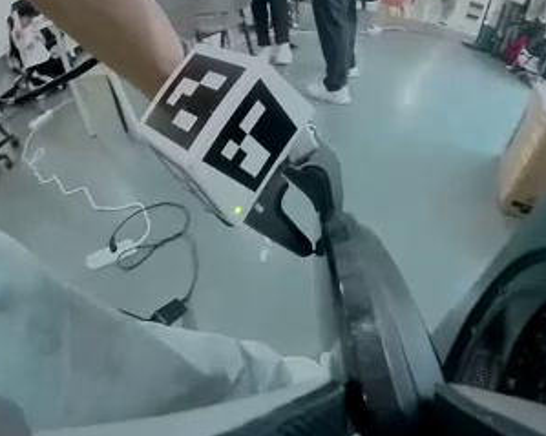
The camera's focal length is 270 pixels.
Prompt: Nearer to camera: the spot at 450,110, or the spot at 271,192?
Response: the spot at 271,192

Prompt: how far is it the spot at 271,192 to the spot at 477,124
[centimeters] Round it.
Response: 183 centimeters

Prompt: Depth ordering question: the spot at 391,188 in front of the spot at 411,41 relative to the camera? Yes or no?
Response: yes

